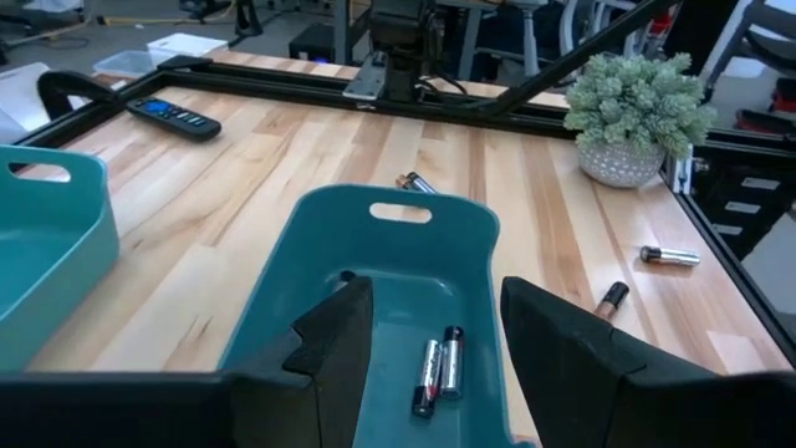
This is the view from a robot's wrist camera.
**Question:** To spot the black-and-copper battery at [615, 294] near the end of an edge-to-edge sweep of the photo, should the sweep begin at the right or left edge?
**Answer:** left

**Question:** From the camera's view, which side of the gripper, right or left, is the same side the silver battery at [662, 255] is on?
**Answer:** right

